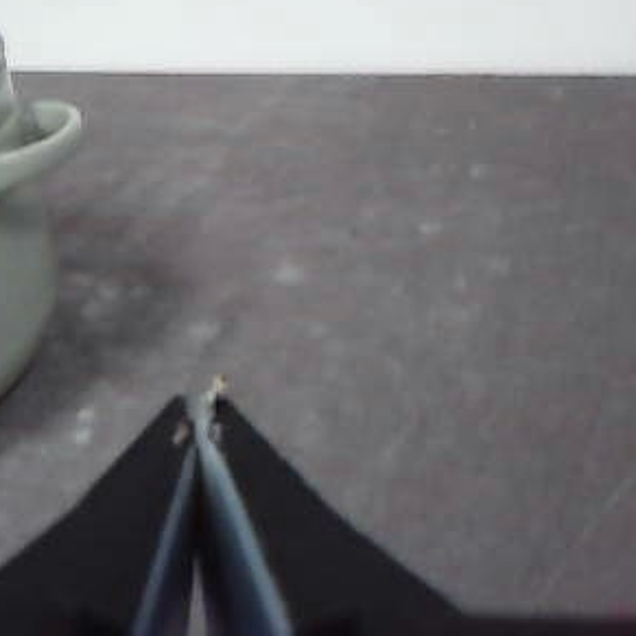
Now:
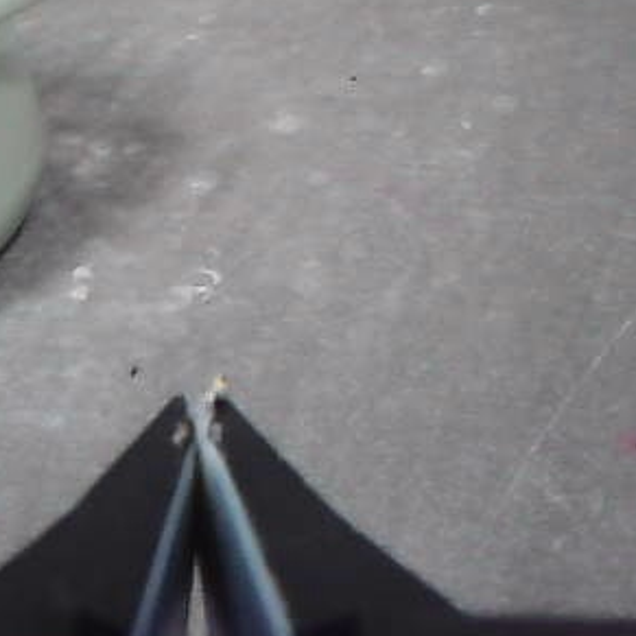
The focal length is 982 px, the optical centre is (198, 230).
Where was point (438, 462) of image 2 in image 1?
hidden
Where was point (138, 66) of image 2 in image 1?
[146, 209]
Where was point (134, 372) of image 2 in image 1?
hidden
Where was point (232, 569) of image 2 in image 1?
on the gripper
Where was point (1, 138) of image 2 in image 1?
[17, 284]
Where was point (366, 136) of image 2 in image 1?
[364, 291]
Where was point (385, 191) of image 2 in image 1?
[383, 348]
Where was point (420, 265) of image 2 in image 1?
[416, 425]
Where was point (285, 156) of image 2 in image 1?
[286, 307]
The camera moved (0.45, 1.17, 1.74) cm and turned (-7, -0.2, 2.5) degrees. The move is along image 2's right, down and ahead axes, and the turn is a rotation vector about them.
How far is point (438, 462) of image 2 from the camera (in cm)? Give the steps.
Match in image 1: hidden, so can't triangulate
Estimated depth ≈ 28.6 cm
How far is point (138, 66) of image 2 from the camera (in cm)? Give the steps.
Match in image 1: (146, 209)
Lens distortion: small
With the camera's turn undone = (146, 209) rotated by (7, 0.2, -2.5) degrees = (145, 90)
Shift in y = 90 − 66 = 24 px
Pixels from centre = 90 − 230 = -140 px
Depth = (focal length × move down − pixels from centre × move ahead) / shift = (982 × 1.17 − (-140) × 1.74) / 24 = (1148.94 − (-243.6)) / 24 = 1392.54 / 24 = 58.0 cm
